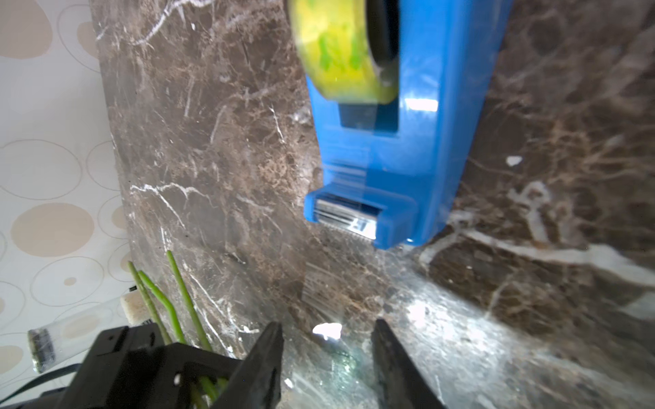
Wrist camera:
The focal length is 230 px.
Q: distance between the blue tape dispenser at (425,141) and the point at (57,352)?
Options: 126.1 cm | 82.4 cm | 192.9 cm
82.4 cm
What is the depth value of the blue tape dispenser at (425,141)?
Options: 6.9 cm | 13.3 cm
6.9 cm
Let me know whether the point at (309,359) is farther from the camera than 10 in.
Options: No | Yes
No
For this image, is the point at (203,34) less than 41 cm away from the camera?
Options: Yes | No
Yes
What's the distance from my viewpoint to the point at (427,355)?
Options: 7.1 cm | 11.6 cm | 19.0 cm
11.6 cm
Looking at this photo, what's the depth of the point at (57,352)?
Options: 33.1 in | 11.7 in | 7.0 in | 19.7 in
19.7 in
